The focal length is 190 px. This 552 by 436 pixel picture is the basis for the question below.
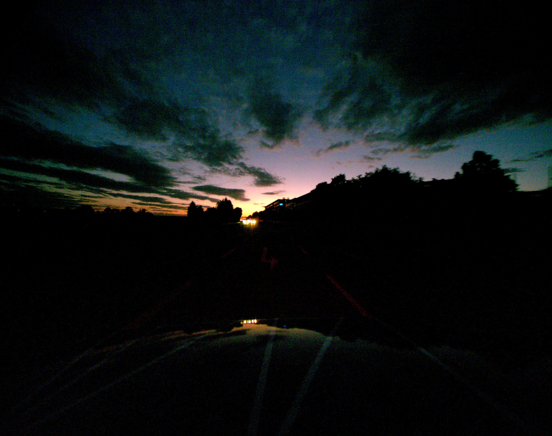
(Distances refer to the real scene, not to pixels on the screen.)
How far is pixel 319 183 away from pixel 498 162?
1348 inches

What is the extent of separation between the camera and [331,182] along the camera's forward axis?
49463 millimetres

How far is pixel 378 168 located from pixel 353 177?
9.93 meters

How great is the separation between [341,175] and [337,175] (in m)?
0.97

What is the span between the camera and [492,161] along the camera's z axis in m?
29.3

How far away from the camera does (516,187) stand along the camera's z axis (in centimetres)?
2657

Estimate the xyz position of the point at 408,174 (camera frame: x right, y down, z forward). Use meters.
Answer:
(18.31, -6.44, 27.07)

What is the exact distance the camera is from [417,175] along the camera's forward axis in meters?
25.7

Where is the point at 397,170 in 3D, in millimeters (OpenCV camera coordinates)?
(19740, -8156, 31723)

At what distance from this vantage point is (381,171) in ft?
106

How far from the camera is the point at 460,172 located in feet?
106

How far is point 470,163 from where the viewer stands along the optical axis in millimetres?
31769

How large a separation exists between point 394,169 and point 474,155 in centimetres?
1498

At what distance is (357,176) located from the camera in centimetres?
4110

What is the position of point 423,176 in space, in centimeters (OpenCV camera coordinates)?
(1916, -569, 2546)

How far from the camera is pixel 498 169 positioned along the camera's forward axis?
3046cm

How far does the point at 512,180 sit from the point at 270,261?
42.2m
